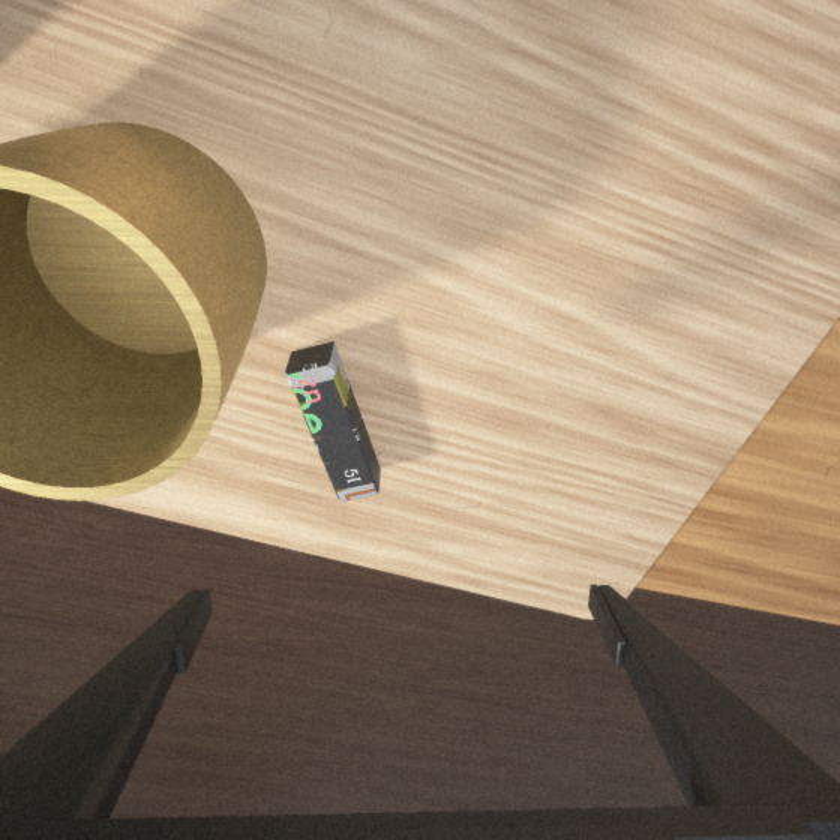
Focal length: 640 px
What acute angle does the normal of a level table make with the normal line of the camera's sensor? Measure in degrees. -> 33
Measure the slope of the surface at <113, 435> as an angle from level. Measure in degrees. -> 89
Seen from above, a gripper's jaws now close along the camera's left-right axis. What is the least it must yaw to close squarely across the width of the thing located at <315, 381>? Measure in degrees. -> 13
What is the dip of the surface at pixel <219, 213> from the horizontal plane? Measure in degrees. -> 88
